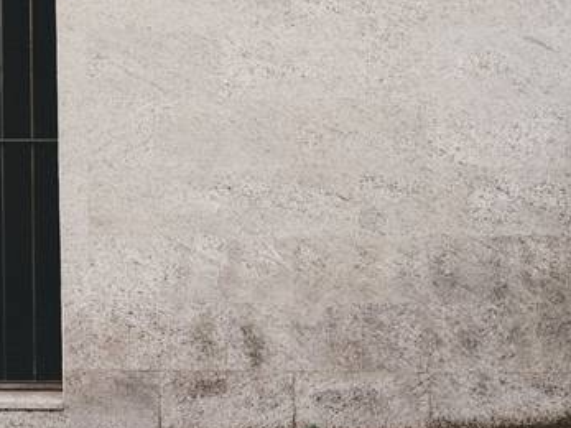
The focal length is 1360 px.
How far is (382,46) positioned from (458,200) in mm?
802

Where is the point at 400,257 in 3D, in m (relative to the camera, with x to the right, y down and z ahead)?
(0.54, 0.20, 6.40)

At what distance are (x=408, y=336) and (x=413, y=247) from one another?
0.42 m

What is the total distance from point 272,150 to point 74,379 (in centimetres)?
143

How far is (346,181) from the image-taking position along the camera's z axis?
21.0ft

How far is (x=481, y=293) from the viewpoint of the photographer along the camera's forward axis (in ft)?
20.9

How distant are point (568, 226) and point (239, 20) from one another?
183cm

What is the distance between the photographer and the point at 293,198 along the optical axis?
6.46m

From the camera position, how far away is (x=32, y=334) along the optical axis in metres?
6.89

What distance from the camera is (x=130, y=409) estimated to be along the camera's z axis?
21.8 feet

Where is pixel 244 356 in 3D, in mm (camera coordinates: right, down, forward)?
(-187, 667, 6556)

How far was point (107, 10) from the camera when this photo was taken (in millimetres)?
6503

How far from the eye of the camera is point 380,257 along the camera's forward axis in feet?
21.1

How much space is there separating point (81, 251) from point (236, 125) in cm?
94

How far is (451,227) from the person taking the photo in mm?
6357

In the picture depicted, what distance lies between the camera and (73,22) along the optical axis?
21.4 ft

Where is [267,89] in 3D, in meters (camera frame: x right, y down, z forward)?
(-0.08, -0.59, 6.44)

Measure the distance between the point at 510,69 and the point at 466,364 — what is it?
1.40 metres
